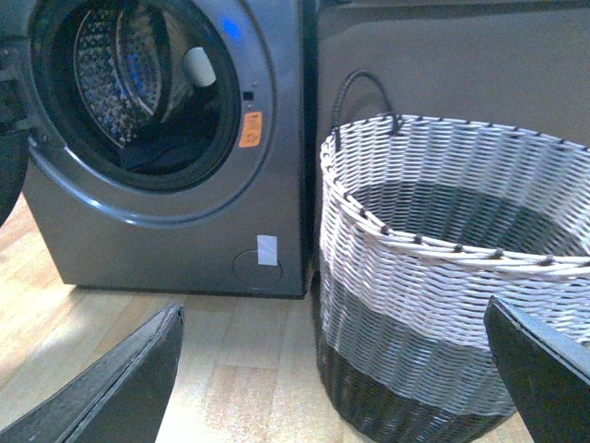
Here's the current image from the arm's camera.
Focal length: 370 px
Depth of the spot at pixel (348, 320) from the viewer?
The camera is 46.8 centimetres from the spot at pixel (348, 320).
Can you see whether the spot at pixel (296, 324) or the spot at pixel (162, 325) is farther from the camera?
The farther one is the spot at pixel (296, 324).
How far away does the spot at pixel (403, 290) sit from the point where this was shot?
Looks like 36.5 centimetres.
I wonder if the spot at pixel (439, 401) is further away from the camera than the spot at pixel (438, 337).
Yes
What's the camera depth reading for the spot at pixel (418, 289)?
Maybe 35.3 centimetres.
